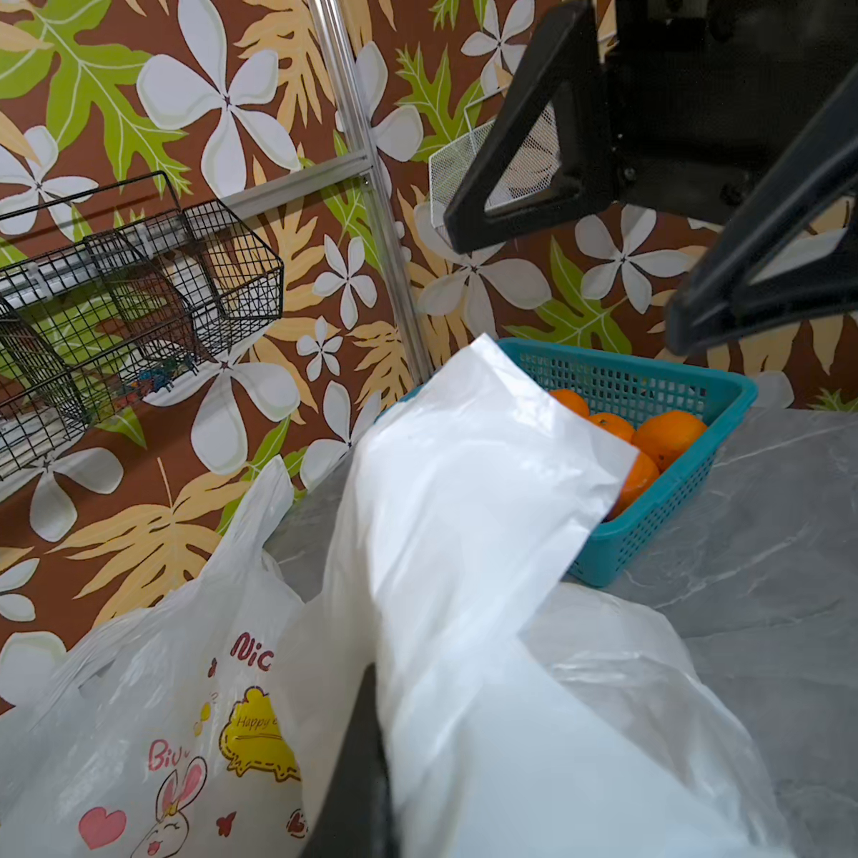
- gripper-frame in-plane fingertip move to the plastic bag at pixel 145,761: 17.8 cm left, 27.8 cm down
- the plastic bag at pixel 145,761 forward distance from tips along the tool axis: 14.8 cm
